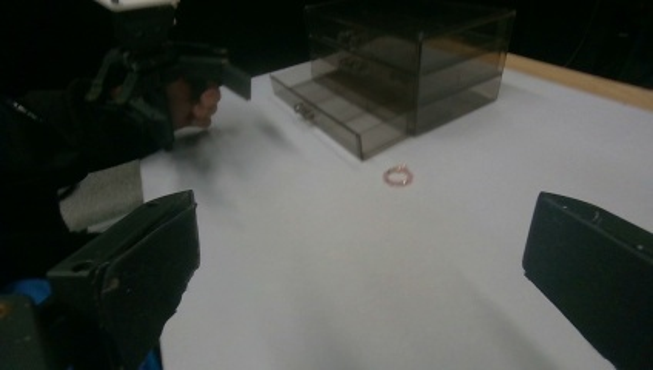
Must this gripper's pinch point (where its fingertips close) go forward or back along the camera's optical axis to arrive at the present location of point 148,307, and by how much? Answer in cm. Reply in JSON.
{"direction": "back", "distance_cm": 4.5}

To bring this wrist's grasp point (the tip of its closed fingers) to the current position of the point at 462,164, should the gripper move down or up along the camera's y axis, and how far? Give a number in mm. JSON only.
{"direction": "up", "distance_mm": 26}

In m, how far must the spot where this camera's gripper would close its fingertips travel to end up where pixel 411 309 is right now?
0.134

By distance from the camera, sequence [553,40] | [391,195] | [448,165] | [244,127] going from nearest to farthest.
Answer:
[391,195] < [448,165] < [244,127] < [553,40]

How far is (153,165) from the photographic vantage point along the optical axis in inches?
15.16

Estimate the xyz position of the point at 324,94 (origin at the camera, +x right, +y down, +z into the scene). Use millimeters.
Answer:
(-3, -128, 476)

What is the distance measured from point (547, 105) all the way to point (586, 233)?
38.7 cm

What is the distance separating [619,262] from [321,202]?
246mm

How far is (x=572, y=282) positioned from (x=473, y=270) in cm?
16.6

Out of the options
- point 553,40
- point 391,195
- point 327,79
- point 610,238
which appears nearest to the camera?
point 610,238

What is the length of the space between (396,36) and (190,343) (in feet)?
1.036

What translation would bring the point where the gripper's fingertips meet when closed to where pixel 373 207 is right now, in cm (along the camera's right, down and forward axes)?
(3.2, 1.3, 17.9)

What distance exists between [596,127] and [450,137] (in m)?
0.148

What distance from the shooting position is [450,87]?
353 millimetres

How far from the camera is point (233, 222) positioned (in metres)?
0.296

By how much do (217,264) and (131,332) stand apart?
0.207 meters

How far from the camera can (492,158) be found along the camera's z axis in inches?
12.78

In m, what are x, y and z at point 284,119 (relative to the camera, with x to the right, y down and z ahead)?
(-0.054, -0.085, 0.435)

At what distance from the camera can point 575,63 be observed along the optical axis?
144.6 cm

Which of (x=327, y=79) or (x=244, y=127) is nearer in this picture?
(x=244, y=127)

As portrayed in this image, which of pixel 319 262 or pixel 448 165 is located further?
pixel 448 165

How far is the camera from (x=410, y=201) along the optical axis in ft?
0.956

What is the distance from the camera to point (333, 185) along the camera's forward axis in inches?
12.62

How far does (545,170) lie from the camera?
302 millimetres

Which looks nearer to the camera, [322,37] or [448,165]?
[448,165]

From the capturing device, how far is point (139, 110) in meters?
0.269

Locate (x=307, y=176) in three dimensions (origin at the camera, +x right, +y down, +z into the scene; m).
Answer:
(-0.019, -0.008, 0.335)
